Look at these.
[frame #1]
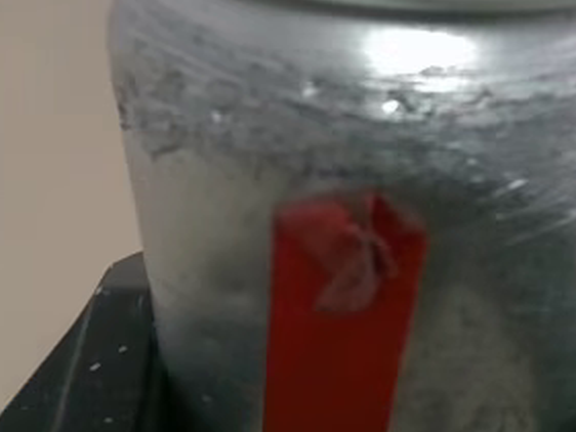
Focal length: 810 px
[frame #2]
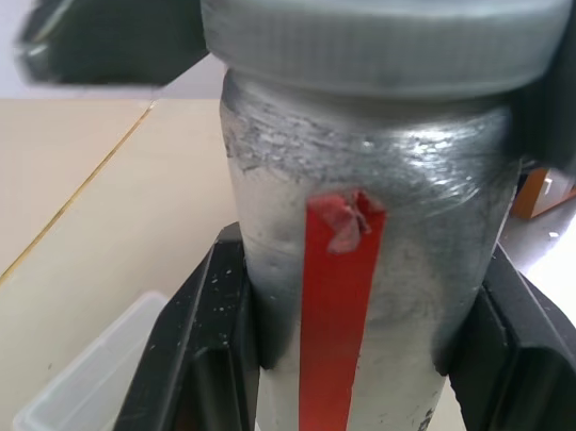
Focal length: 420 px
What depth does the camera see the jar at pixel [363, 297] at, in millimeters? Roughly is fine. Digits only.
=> 60
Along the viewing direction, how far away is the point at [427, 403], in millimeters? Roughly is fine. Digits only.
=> 84
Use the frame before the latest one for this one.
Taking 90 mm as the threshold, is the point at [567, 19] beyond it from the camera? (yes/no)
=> No.
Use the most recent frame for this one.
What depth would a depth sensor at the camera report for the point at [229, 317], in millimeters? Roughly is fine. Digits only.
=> 65
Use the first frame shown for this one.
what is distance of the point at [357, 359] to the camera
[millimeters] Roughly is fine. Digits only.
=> 58
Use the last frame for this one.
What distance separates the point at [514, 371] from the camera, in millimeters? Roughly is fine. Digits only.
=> 61
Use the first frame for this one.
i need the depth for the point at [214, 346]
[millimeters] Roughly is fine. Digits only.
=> 63
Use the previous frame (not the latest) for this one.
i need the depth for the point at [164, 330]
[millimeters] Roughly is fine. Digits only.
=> 68
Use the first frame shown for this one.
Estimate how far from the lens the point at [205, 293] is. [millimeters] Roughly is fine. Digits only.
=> 61
